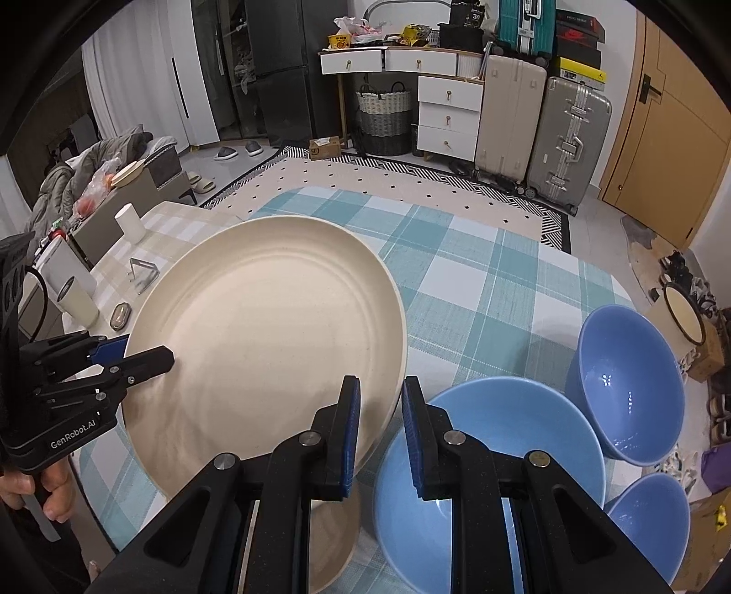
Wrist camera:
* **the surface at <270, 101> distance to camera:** 164.3 centimetres
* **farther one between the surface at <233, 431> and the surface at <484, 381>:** the surface at <484, 381>
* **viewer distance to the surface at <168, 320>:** 18.9 centimetres
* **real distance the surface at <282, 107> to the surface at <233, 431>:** 237.3 centimetres
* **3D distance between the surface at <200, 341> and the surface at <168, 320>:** 3.7 centimetres
